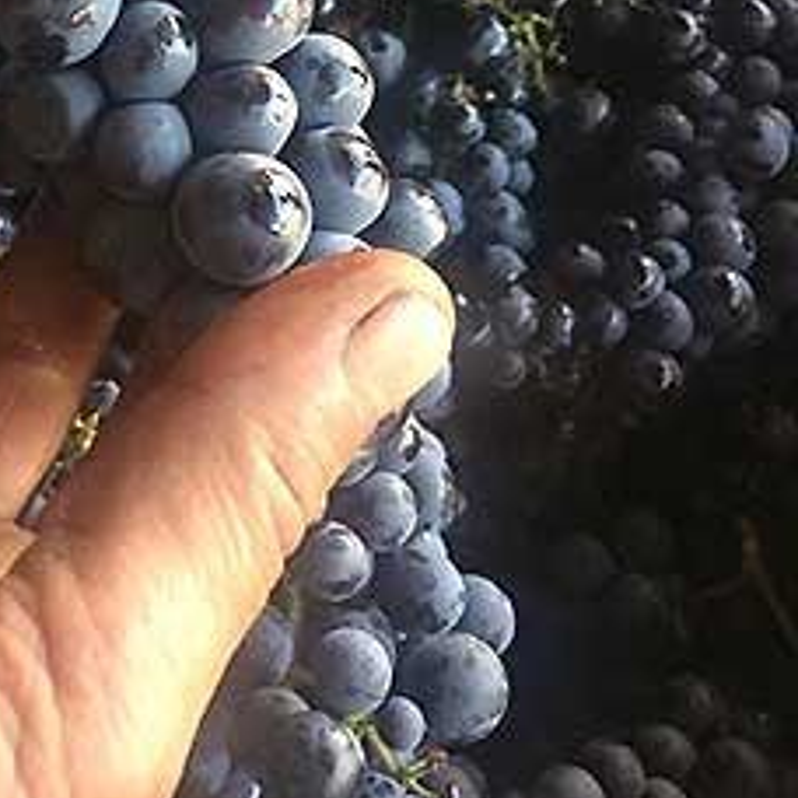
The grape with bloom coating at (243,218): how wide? 1.3 cm.
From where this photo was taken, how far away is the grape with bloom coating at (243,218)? 30.4 cm.
